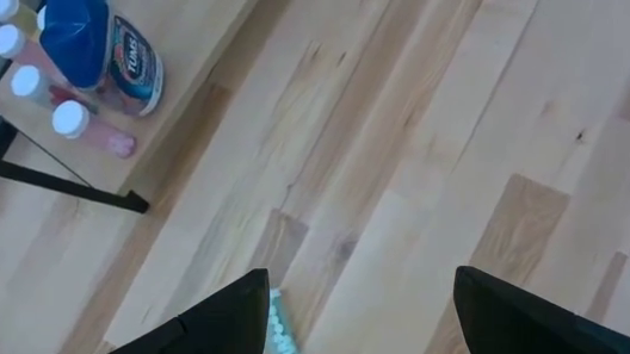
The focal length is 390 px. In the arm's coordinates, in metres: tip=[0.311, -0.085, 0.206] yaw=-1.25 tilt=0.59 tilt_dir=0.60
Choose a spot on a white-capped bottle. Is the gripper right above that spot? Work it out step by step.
White-capped bottle: at (76, 124)
Spot straight below the gripper: (385, 296)
Error right in the picture: about -0.219 m
Error up in the picture: about 0.122 m
Picture right, in the arm's axes = (cos(yaw), sin(yaw)) = (cos(-1.25), sin(-1.25)) = (0.315, -0.949)
Picture up, in the arm's axes = (-sin(yaw), cos(yaw)) = (0.949, 0.315)
Move = error right * picture right + error up * picture up = -0.219 * (0.315, -0.949) + 0.122 * (0.949, 0.315) = (0.047, 0.246) m
Goal = tip + move = (0.311, -0.085) + (0.047, 0.246) = (0.358, 0.161) m
Distance to move = sqrt(0.047^2 + 0.246^2) = 0.250 m
Lined up (within 0.02 m)? 0.250 >= 0.02, so no
